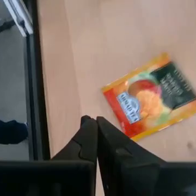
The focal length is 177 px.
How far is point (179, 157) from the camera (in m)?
0.159
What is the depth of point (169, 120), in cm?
16.9
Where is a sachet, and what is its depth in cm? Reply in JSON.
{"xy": [154, 97], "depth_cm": 17.7}
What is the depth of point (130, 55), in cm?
20.0
